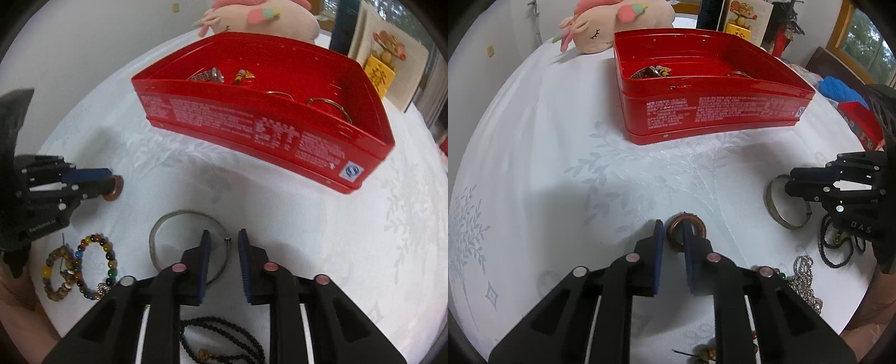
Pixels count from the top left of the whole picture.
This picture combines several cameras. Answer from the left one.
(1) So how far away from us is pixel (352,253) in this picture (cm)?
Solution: 11 cm.
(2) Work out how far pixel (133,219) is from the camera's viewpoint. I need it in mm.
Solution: 137 mm.
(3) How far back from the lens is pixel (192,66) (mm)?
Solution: 212 mm.
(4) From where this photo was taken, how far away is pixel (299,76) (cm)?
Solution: 23 cm.
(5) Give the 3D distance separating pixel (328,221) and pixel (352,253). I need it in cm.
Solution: 4 cm.
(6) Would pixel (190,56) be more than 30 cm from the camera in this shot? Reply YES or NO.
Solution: NO.
